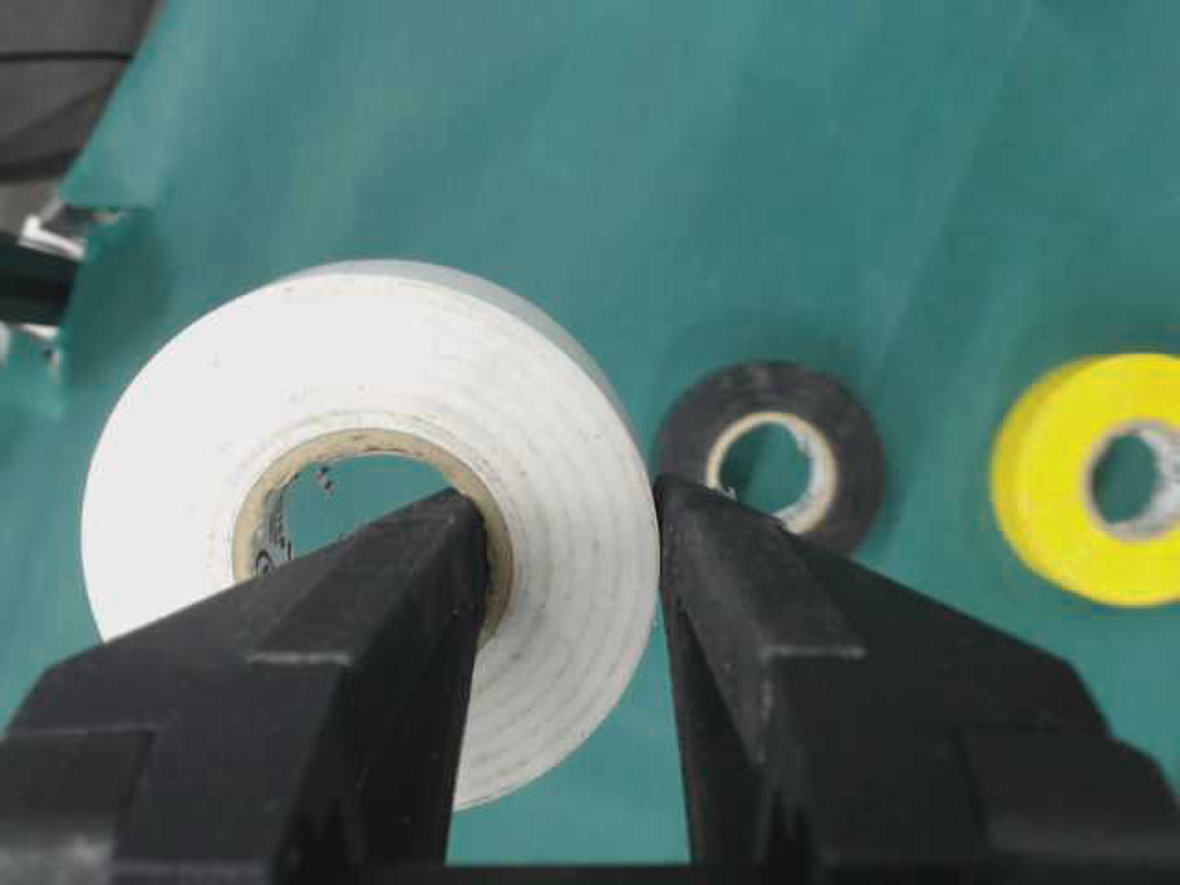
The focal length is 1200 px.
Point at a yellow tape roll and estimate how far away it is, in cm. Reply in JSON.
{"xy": [1096, 401], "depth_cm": 33.5}
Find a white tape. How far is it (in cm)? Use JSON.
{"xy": [402, 351], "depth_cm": 14.7}
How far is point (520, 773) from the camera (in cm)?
15.9
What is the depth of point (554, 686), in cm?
15.7
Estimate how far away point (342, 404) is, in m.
0.148
